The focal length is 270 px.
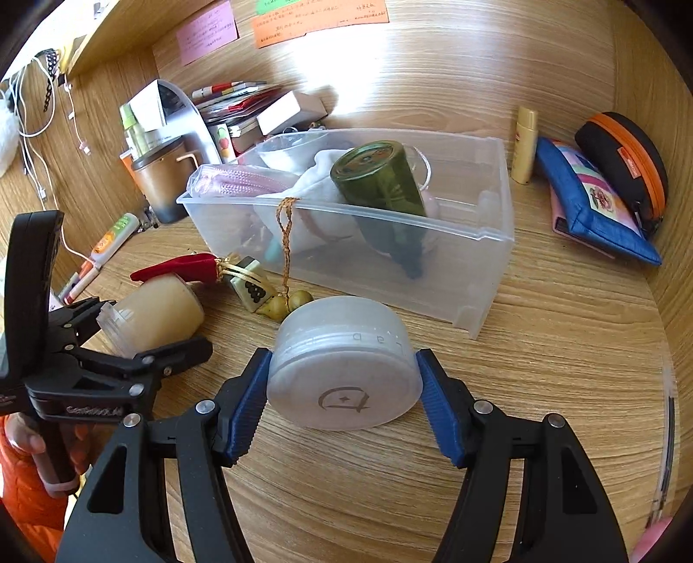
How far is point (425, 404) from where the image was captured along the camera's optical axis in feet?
0.325

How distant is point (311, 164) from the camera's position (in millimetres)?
311

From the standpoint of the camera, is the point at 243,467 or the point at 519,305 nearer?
the point at 243,467

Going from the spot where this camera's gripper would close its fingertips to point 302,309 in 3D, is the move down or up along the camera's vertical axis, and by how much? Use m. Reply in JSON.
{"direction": "up", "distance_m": 0.027}

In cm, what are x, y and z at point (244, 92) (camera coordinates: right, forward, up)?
(-13.8, 28.4, 27.6)

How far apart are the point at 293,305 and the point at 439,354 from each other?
0.319 feet

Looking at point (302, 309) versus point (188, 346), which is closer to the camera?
point (302, 309)

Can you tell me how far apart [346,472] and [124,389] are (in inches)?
4.57

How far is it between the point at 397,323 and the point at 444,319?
0.059 metres

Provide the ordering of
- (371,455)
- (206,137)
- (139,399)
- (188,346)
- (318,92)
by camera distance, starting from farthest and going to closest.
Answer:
(318,92), (206,137), (188,346), (371,455), (139,399)

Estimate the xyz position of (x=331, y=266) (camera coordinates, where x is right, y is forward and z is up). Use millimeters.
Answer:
(-7, 176, 14)

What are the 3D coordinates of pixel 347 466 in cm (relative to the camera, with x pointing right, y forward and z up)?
(0.3, 11.3, -8.9)

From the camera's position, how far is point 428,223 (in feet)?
0.369

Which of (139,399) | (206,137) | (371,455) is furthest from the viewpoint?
(206,137)

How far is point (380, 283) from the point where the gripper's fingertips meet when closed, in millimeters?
58

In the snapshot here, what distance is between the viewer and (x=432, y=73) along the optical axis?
250mm

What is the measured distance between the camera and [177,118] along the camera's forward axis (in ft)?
0.909

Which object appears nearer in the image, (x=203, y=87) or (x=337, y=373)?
(x=337, y=373)

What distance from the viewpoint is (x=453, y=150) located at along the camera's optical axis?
0.698 feet

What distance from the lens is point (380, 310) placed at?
0.381 ft

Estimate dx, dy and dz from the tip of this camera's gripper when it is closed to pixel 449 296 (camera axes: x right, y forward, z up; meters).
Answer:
(0.059, 0.012, 0.032)

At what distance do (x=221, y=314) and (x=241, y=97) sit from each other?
11.46 inches

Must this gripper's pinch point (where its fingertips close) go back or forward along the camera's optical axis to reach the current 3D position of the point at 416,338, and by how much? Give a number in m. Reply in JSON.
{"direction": "forward", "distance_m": 0.030}

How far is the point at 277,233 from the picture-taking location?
17.4 cm

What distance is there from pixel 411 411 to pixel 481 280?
77 mm

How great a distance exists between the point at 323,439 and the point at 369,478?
3.2 centimetres

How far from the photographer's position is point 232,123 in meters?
0.302
